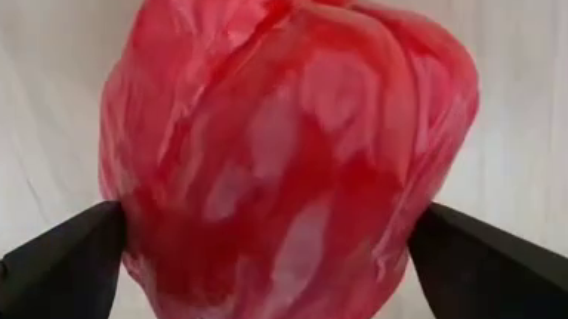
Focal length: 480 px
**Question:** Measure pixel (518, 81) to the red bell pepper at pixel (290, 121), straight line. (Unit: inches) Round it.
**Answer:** 4 in

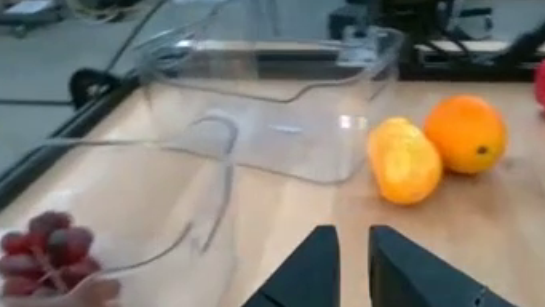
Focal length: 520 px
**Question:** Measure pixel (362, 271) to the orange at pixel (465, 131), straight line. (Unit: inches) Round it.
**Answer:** 6 in

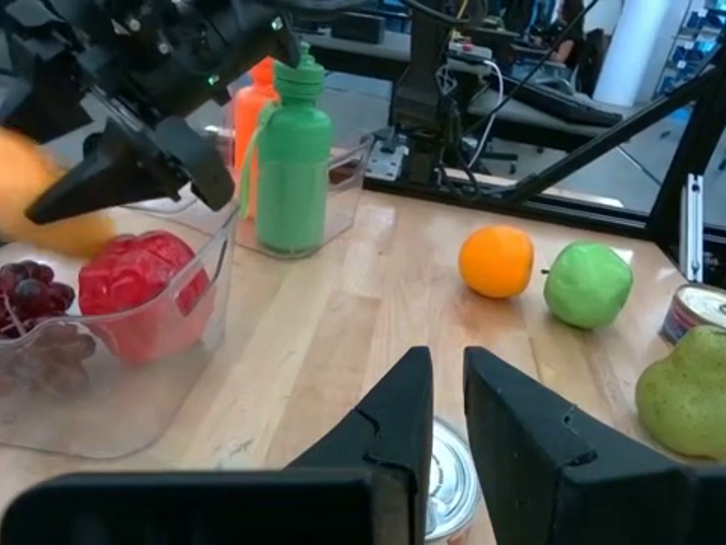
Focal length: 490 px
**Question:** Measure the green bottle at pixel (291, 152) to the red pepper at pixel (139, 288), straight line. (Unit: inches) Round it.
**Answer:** 8 in

